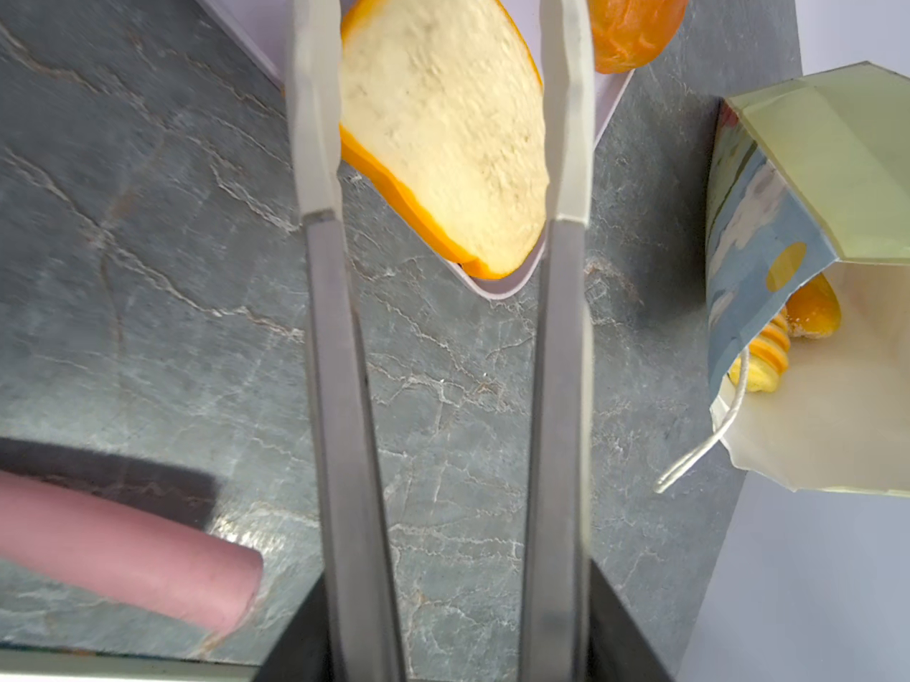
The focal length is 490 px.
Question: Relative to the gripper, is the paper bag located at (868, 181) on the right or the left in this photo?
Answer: right

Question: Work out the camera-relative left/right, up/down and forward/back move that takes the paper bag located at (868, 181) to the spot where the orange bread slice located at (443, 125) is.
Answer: left: 24.6cm, up: 0.2cm and back: 7.7cm

